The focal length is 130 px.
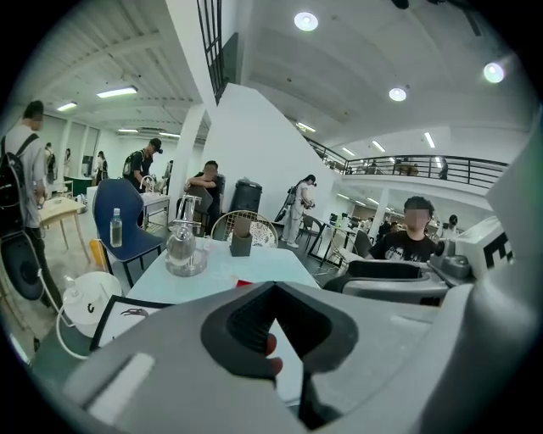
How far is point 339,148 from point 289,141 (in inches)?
119.68

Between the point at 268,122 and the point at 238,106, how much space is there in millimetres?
849

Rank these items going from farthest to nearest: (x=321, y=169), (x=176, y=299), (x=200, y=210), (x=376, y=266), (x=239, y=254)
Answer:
(x=321, y=169) > (x=200, y=210) > (x=239, y=254) > (x=176, y=299) > (x=376, y=266)

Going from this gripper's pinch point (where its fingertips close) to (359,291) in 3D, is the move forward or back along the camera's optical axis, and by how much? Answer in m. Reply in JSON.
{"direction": "back", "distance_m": 0.022}

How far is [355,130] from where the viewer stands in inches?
152.64

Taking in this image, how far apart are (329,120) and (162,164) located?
6.41 m

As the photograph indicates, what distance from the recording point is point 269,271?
1.607 feet

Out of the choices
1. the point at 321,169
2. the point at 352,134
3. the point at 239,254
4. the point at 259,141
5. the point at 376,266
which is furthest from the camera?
the point at 352,134

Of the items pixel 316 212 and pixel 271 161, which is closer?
pixel 271 161

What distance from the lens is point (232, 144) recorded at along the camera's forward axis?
8.787 ft

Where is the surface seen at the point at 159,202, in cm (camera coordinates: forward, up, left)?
(151.1, 23.8, 165.0)

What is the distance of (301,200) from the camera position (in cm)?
231.8

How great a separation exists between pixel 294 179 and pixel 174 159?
273.5 centimetres

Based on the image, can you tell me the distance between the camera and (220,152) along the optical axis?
2.65 m

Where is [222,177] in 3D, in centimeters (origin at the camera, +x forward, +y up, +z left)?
(241.1, 82.1, 100.6)

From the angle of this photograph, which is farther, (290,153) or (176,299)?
(290,153)

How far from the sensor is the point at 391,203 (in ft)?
11.49

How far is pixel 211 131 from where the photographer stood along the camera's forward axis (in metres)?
2.51

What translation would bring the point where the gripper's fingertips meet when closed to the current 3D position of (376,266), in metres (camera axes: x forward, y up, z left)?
(0.032, -0.013, -0.134)

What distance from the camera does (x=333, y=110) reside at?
3.79 meters

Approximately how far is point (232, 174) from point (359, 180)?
4.36m

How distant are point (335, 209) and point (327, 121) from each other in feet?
12.42

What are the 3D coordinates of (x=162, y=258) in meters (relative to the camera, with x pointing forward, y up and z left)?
(0.358, -0.140, 0.388)

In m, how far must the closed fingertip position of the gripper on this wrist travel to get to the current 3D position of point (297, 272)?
0.47

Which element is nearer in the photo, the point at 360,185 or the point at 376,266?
the point at 376,266

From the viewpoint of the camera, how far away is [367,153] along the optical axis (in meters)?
4.38

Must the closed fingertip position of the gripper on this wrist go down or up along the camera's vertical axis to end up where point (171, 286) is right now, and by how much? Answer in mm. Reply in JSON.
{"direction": "down", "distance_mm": 136}
